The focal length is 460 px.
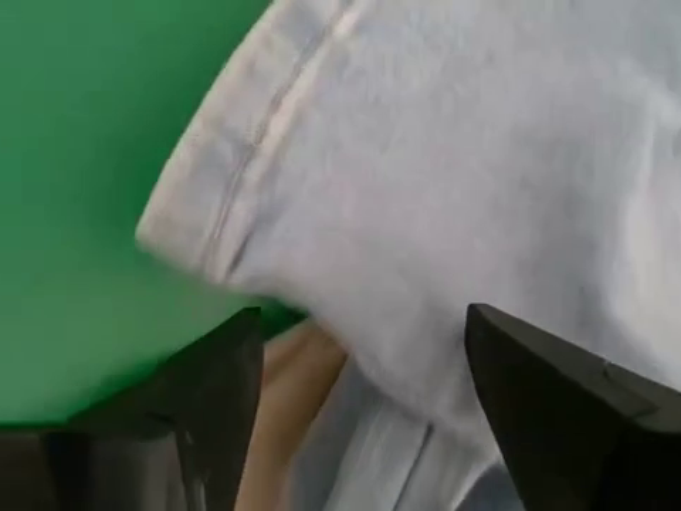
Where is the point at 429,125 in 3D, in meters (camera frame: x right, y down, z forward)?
(0.028, -0.041, 0.147)

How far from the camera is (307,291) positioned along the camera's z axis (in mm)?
140

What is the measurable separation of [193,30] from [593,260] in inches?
6.09

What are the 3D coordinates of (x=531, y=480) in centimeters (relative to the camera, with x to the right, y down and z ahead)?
(3.2, 3.8, 7.9)

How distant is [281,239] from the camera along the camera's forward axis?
0.135 meters

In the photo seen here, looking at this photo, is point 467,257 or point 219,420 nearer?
point 219,420

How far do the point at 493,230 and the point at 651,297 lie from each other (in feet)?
0.231

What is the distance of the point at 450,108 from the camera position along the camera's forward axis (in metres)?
0.149

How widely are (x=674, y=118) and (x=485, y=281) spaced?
0.332 ft

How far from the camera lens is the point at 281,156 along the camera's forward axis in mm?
131

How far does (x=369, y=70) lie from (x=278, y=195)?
4.6 centimetres

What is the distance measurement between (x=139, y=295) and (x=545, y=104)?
0.502ft

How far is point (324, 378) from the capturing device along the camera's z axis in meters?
0.155

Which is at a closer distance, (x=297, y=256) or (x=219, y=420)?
(x=219, y=420)

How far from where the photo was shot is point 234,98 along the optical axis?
126mm

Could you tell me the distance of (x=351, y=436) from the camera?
15.5cm

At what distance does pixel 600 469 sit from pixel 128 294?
140mm

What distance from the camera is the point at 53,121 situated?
0.446ft

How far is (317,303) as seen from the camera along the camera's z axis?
14.2cm

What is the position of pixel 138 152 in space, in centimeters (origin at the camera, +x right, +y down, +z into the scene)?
(-6.5, -3.3, 14.4)
